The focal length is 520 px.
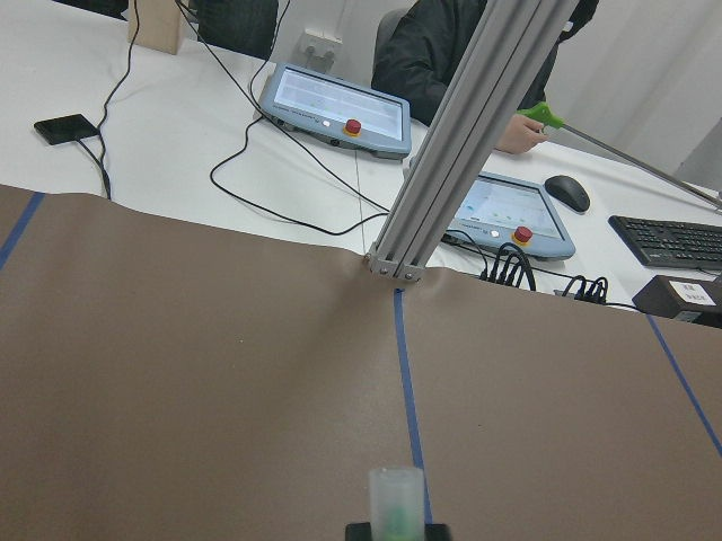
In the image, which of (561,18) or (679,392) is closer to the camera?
(561,18)

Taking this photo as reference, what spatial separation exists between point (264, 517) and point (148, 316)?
214 millimetres

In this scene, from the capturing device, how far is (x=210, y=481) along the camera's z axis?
40.8cm

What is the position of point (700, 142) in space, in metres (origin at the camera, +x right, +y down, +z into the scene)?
(1.333, -0.513, 2.051)

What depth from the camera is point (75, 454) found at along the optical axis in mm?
390

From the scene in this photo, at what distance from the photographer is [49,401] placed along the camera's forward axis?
0.41m

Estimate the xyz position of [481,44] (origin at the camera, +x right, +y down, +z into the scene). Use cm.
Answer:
(10.2, -19.4, 44.5)

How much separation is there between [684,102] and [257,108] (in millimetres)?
1905

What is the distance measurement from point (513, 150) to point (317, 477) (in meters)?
0.97

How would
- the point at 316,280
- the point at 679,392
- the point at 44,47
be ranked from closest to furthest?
the point at 316,280, the point at 679,392, the point at 44,47

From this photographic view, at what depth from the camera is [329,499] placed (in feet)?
1.40

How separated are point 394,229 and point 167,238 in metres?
0.25

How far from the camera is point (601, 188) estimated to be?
125.6cm

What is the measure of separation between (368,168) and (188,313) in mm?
567

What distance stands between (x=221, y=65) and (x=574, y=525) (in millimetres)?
1018

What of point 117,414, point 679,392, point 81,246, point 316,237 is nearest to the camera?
point 117,414

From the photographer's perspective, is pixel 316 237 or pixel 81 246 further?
pixel 316 237

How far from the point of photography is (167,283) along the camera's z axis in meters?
0.53

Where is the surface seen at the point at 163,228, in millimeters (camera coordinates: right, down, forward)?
(-217, -49, 574)

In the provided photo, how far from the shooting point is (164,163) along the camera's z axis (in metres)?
0.81

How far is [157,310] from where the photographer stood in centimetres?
50.0

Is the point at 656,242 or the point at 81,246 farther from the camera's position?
the point at 656,242

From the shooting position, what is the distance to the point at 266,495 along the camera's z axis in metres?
0.41
